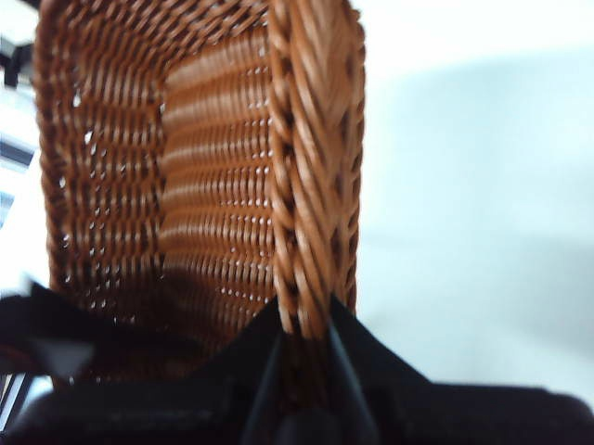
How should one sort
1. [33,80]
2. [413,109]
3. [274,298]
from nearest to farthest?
1. [274,298]
2. [33,80]
3. [413,109]

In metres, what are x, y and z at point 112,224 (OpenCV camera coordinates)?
(-0.107, 0.002, 0.234)

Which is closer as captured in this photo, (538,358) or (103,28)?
(103,28)

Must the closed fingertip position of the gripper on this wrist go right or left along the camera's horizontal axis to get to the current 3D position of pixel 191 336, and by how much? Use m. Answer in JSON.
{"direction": "left", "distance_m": 0.061}

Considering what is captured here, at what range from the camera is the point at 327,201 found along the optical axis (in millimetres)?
108

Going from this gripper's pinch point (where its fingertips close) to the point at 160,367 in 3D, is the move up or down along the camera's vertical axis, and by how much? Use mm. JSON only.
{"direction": "down", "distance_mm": 50}

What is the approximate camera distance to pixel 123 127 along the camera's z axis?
0.240 meters

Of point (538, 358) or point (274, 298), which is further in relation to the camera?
point (538, 358)

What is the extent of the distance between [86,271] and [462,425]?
0.218 m

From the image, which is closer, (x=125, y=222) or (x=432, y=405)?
(x=432, y=405)

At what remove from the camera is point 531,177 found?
30.3cm

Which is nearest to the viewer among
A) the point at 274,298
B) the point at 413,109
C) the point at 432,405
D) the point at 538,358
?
the point at 432,405

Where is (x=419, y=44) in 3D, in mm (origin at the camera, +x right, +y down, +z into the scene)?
(109, -168, 400)

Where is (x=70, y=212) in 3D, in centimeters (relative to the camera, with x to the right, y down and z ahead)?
(-12.2, -0.4, 21.9)

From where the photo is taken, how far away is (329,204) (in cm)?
10.9

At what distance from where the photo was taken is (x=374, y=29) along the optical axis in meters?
0.440

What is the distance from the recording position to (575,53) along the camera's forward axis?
0.314 metres

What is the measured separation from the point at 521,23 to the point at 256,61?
26.2 centimetres

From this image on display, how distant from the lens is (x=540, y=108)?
0.316 m

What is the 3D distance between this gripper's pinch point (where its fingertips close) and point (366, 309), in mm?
222

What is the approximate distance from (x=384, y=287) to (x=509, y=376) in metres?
0.106

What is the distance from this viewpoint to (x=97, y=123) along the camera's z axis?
0.756ft

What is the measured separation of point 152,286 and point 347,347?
0.182m

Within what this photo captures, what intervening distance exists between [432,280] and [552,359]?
0.091 m

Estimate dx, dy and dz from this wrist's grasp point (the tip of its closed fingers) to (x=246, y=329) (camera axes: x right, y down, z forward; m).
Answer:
(-0.014, 0.001, -0.032)

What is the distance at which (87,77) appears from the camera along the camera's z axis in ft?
0.744

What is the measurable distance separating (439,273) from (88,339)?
238 millimetres
